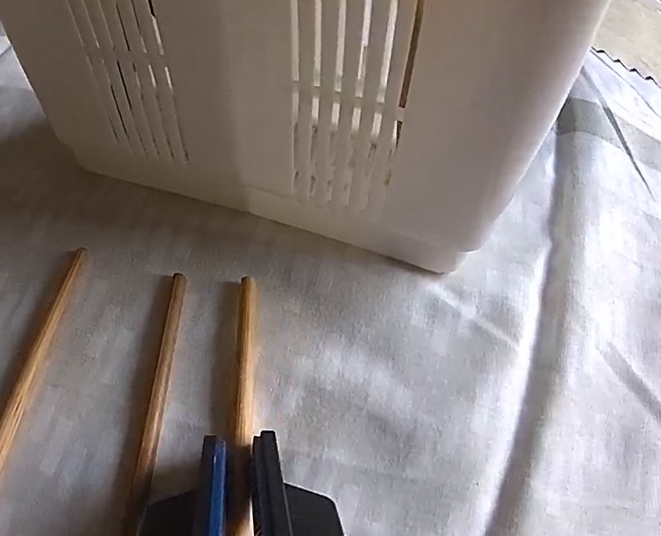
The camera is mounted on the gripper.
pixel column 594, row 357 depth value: 0.145 m.
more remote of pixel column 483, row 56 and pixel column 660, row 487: Pixel column 660, row 487.
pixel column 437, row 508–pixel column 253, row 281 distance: 0.078 m.
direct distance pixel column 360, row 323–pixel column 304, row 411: 0.029 m.
